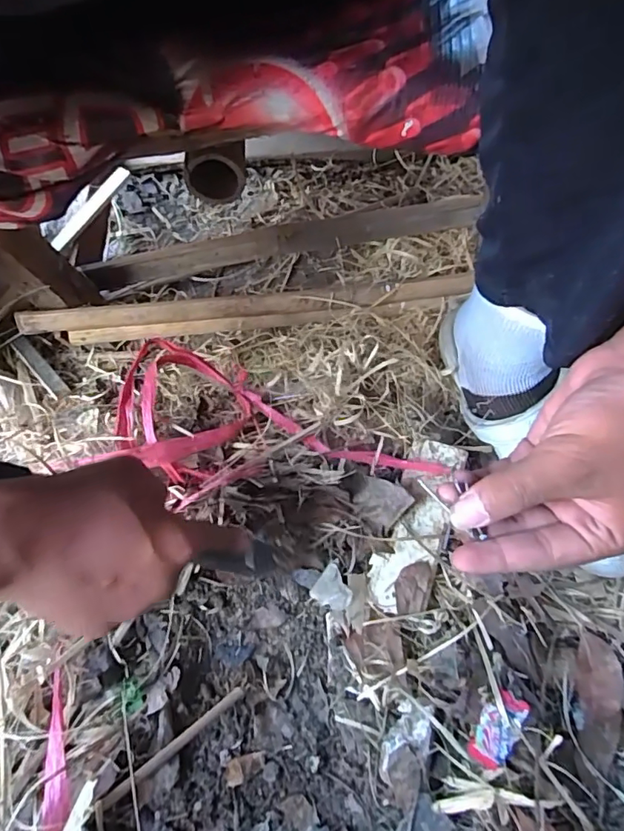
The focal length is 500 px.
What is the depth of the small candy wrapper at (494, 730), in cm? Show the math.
Opposite edges: (512, 694), (481, 766)
Real size ≈ 5.1 cm
Apparent size = √((512 - 481)² + (766 - 694)²) = 78 px
Depth = focal length · real size / apparent size = 500 · 5.1 / 78 = 32.7 cm
